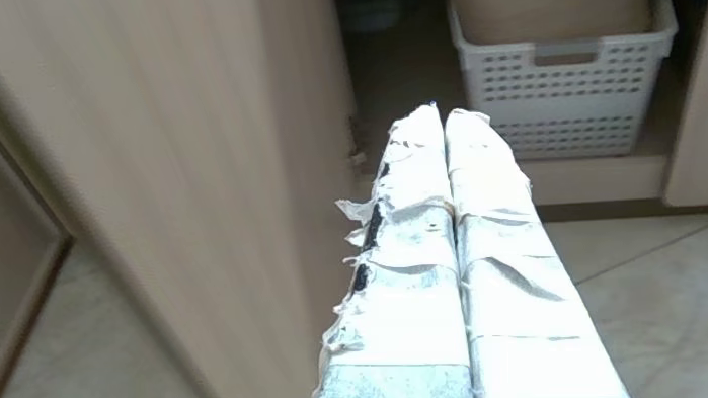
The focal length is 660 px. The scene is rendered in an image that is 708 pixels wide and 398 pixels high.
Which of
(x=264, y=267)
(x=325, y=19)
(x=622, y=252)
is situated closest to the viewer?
(x=264, y=267)

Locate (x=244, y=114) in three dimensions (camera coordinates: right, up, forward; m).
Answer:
(-0.078, 0.061, 0.481)

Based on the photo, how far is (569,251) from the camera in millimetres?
878

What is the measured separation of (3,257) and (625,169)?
33.18 inches

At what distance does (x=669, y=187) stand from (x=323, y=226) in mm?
462

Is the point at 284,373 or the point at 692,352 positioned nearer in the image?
the point at 284,373

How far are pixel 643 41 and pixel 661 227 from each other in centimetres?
28.2

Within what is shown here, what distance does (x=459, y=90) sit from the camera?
1.033 m

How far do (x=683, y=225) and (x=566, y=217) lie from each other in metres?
0.156

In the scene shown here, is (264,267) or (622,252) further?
(622,252)

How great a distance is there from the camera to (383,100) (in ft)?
3.445

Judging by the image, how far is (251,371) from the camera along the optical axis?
48.9 cm

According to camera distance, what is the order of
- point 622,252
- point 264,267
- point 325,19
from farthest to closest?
point 622,252
point 325,19
point 264,267

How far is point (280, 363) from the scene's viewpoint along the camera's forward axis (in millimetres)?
545

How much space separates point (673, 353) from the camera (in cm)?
76.2

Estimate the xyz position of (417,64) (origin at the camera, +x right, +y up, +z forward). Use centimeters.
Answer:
(11.1, 22.8, 109.5)

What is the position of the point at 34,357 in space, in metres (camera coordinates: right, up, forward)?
(-0.432, -0.216, 0.919)

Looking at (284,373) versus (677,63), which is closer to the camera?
(284,373)

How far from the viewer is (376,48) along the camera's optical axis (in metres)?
1.145

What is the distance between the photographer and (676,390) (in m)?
0.734

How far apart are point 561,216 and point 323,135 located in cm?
40.5

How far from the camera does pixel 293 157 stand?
586 millimetres

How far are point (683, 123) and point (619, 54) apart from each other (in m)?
0.109
